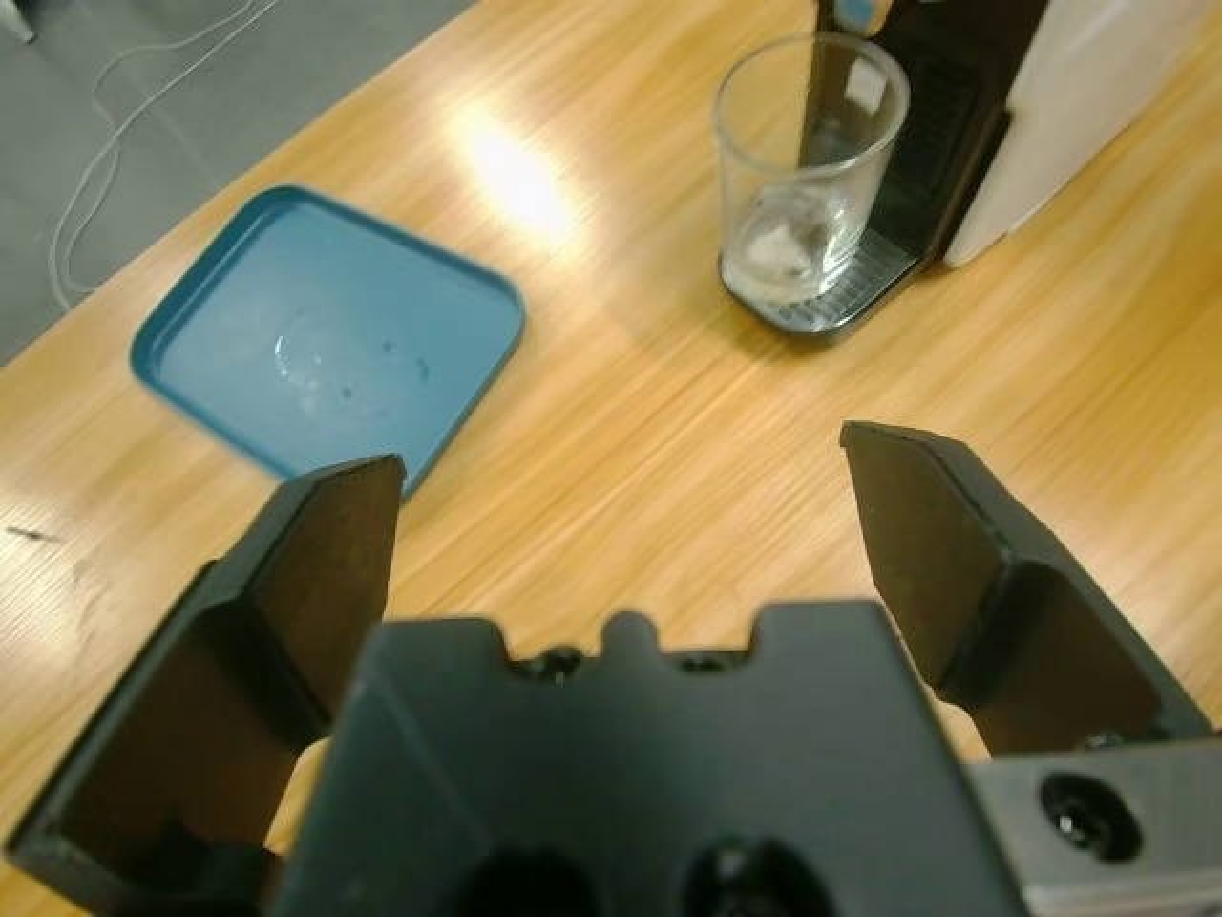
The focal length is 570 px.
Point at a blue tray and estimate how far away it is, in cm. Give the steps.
Pixel: (325, 339)
Opposite edges: (246, 453), (402, 231)
Size in the image = sqrt((402 - 246)^2 + (453 - 231)^2) = 271 px
True size ≈ 16.8 cm
Distance = focal length * true size / size in the image = 570 * 16.8 / 271 = 35.3 cm
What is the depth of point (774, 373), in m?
0.302
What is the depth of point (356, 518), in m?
0.100
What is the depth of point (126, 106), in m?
1.736
